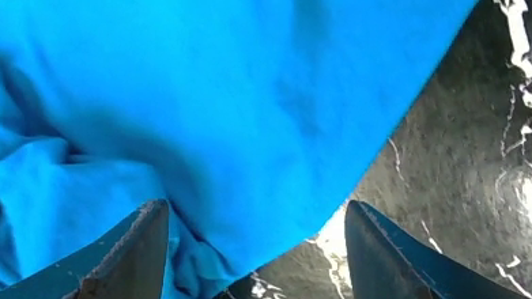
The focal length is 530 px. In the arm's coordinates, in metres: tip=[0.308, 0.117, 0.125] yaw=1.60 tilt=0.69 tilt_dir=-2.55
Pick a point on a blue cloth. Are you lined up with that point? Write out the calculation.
Blue cloth: pixel (196, 10)
Going straight down, the gripper lands at: (349, 123)
Offset right in the picture ≈ -0.077 m
Offset up in the picture ≈ 0.048 m
Picture right, in the arm's axes = (cos(yaw), sin(yaw)) = (cos(1.60), sin(1.60)) = (-0.029, 1.000)
Picture up, in the arm's axes = (-sin(yaw), cos(yaw)) = (-1.000, -0.029)
Move = offset right × picture right + offset up × picture up = -0.077 × (-0.029, 1.000) + 0.048 × (-1.000, -0.029) = (-0.046, -0.078) m
Goal = tip + move = (0.308, 0.117) + (-0.046, -0.078) = (0.262, 0.039) m
Length of the move = √((-0.046)² + (-0.078)²) = 0.091 m
Lined up (within 0.02 m)? 0.091 ≥ 0.02, so no
